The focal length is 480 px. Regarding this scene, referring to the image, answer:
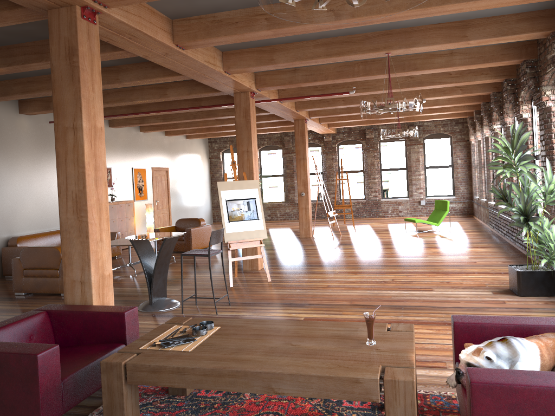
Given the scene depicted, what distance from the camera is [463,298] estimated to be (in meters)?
5.80

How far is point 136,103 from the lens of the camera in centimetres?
901

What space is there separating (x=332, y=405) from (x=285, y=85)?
5785 mm

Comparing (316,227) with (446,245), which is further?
(316,227)

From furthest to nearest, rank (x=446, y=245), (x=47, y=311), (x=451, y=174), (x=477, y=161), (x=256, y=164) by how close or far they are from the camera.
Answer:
1. (x=451, y=174)
2. (x=477, y=161)
3. (x=446, y=245)
4. (x=256, y=164)
5. (x=47, y=311)

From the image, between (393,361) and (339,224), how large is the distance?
13.1 metres

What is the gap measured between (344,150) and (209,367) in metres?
15.0

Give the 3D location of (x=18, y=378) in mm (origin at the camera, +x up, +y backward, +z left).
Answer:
(-1145, -2847, 1538)

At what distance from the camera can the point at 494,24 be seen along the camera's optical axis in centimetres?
581

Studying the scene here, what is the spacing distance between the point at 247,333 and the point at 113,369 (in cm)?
84

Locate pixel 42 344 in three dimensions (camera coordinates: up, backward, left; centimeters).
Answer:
(-99, -299, 147)

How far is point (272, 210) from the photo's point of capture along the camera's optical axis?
17.8m

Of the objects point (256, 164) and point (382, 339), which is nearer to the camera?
point (382, 339)

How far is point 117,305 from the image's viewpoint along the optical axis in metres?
6.35

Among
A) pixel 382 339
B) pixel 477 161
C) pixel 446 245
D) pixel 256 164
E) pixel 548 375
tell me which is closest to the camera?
pixel 548 375

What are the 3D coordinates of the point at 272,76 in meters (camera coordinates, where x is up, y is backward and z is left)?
(1.84, -8.10, 0.09)

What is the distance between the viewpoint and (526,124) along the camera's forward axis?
328 inches

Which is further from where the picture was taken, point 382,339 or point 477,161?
point 477,161

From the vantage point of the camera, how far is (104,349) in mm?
3507

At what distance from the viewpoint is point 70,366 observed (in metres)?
3.21

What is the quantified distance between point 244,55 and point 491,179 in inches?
337

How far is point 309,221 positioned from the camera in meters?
12.5

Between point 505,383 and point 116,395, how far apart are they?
205 cm
